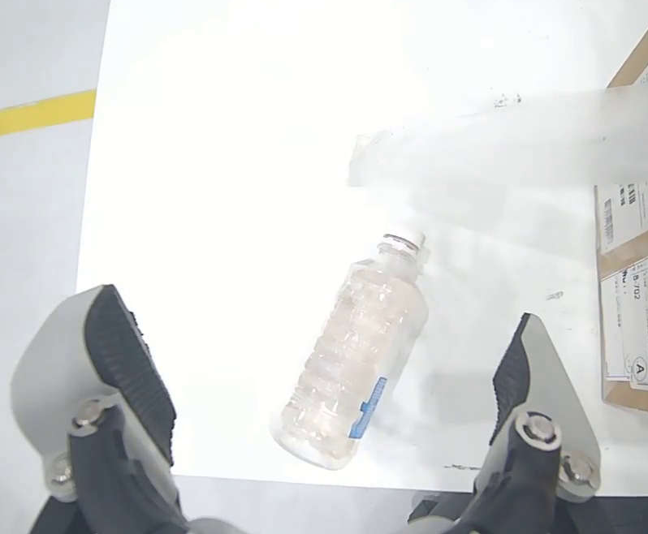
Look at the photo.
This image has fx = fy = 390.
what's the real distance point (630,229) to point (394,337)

6.8 in

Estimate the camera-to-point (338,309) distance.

10.8 in

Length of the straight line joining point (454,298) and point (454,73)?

7.9 in

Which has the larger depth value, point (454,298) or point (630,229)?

point (454,298)

